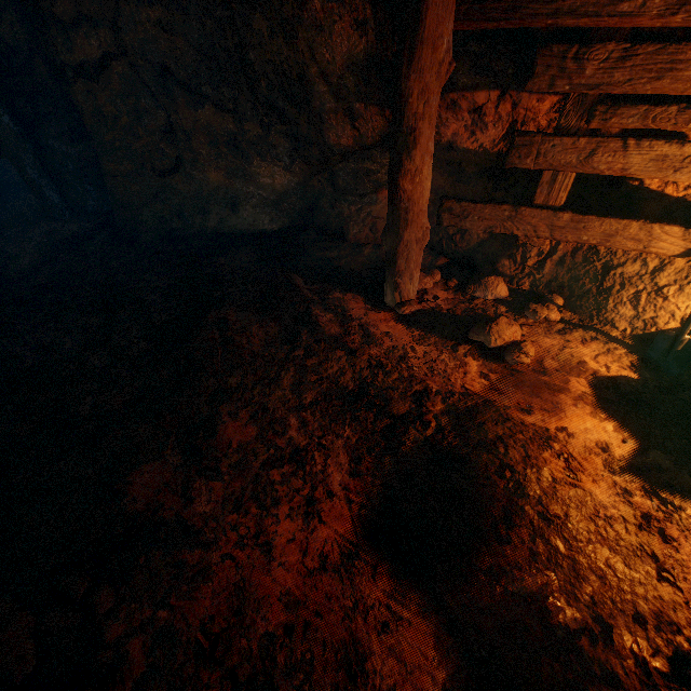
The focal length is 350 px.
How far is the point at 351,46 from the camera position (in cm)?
288

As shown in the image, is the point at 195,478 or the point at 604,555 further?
the point at 195,478

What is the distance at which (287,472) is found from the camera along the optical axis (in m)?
2.44

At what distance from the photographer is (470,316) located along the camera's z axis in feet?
11.5

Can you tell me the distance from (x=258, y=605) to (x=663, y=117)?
12.7 ft

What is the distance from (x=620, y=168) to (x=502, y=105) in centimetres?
116

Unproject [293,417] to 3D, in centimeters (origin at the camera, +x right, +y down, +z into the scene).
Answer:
(-42, 57, 276)

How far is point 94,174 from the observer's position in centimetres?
513

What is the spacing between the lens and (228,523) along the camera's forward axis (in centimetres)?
219

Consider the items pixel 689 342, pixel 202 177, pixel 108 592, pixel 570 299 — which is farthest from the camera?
pixel 202 177

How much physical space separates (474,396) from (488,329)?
2.19 ft

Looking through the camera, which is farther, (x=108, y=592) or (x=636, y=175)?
(x=636, y=175)

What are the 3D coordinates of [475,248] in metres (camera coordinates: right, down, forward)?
(1.47, -1.09, 3.90)

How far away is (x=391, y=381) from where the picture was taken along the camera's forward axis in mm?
3008

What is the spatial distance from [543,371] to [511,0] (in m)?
2.55

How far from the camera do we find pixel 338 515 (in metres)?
2.26

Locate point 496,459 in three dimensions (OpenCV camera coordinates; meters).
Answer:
(0.99, 0.75, 2.28)

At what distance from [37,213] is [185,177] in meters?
2.63

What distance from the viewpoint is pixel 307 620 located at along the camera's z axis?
186cm

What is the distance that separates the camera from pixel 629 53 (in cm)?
208

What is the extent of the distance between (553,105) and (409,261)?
1684mm

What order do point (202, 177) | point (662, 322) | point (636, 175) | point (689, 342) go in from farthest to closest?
point (202, 177) → point (662, 322) → point (689, 342) → point (636, 175)

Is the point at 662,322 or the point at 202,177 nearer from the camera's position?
the point at 662,322
